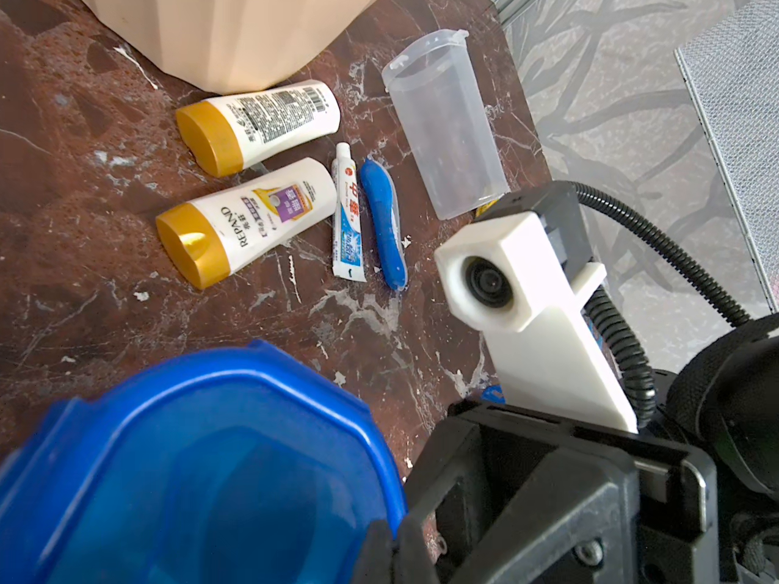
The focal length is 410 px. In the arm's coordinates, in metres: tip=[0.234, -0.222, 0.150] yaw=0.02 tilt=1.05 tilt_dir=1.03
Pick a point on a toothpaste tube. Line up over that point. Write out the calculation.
Toothpaste tube: pixel (347, 219)
Spot straight below the gripper: (180, 505)
Error right in the image ≈ 0.086 m
Error up in the image ≈ 0.181 m
Image right, in the arm's axes = (cos(yaw), sin(yaw)) = (cos(0.02), sin(0.02)) = (1.000, 0.020)
Image up, in the arm's axes = (-sin(yaw), cos(yaw)) = (-0.020, 1.000)
Move = error right × image right + error up × image up = 0.086 × (1.000, 0.020) + 0.181 × (-0.020, 1.000) = (0.082, 0.183) m
New position = tip + move = (0.234, -0.222) + (0.082, 0.183) = (0.316, -0.039) m
Length of the move = √(0.082² + 0.183²) = 0.201 m
Lined up before the move (within 0.02 m)? 0.201 ≥ 0.02, so no
